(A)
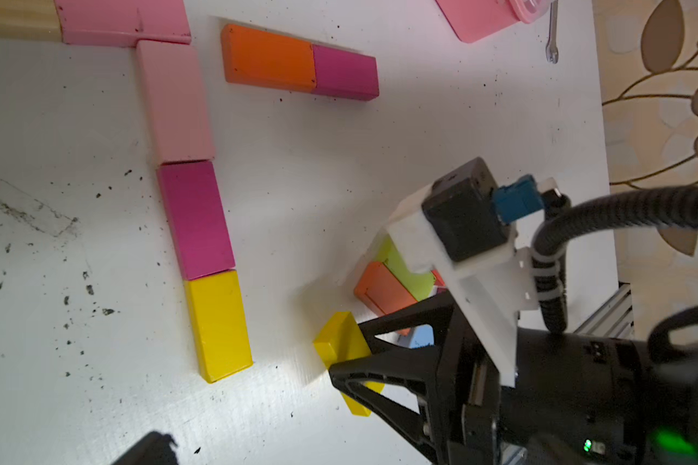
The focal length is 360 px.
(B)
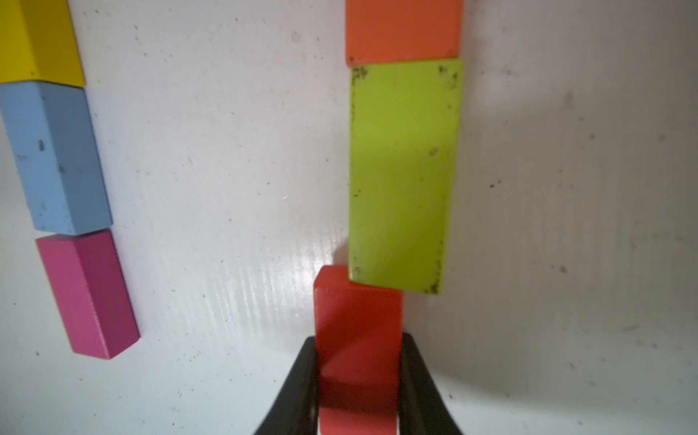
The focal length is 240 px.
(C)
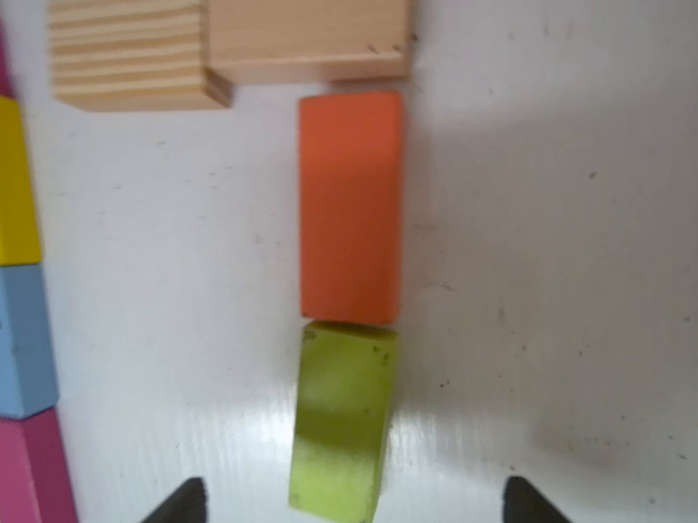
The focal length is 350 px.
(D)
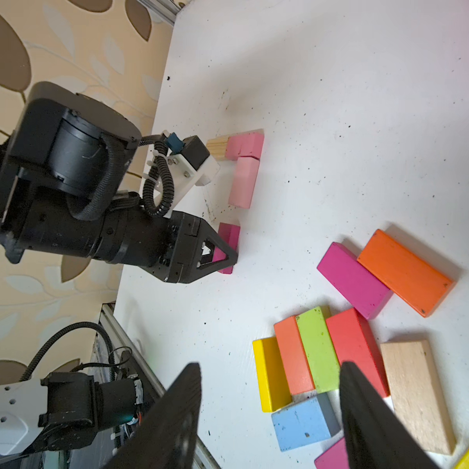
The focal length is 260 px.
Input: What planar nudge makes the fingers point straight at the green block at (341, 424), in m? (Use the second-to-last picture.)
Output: Move 0.004m left and 0.004m up to align with the green block at (341, 424).
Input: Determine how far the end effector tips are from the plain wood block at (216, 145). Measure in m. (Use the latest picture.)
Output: 0.342m in a straight line.
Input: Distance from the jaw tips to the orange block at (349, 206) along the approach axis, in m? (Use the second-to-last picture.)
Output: 0.042m or so.
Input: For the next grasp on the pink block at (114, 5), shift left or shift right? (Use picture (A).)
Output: Left, judging by the image.
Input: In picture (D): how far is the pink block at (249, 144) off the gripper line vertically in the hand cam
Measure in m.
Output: That's 0.030m up, gripper frame.
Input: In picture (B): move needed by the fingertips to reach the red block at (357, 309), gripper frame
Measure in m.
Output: You'd move 0.000m right, 0.026m up and 0.004m back.
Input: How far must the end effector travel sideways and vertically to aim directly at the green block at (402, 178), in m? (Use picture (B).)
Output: That's 0.013m right and 0.064m up.
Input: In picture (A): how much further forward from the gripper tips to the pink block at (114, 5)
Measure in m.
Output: Estimated 0.154m.
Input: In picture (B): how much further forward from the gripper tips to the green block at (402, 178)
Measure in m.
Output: Something like 0.007m.
